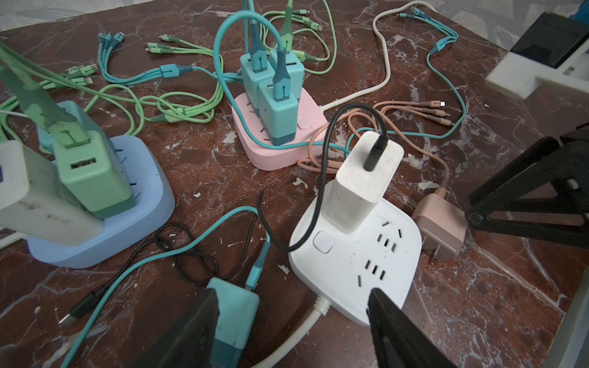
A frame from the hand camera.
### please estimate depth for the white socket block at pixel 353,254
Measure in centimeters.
Somewhere near 16.7 cm.

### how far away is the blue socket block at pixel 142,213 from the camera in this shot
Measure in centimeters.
Close to 17.2 cm.

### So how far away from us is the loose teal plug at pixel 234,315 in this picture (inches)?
5.7 in.

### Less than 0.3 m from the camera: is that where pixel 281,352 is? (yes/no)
Yes.

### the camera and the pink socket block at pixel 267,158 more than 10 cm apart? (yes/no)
Yes.

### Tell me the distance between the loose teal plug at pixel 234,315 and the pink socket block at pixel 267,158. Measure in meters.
0.131 m or so.

